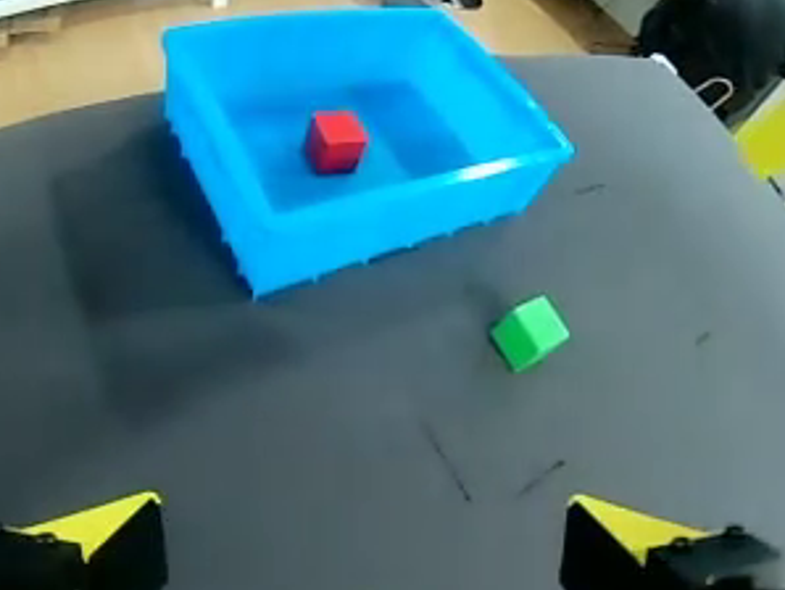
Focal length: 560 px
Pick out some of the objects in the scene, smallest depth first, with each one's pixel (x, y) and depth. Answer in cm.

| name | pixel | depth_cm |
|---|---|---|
| green cube | [533, 330] | 30.6 |
| red cube | [335, 143] | 33.3 |
| blue plastic tray | [457, 143] | 41.6 |

